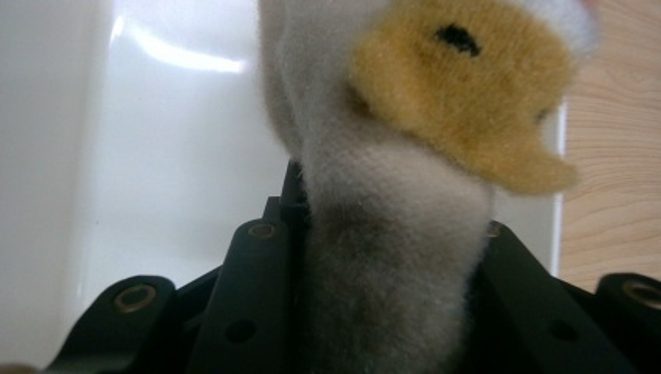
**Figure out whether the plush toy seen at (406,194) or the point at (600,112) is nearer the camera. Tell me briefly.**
The plush toy seen at (406,194) is closest.

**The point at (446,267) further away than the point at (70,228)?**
No.

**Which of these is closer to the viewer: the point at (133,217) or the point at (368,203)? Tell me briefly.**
That would be the point at (368,203).

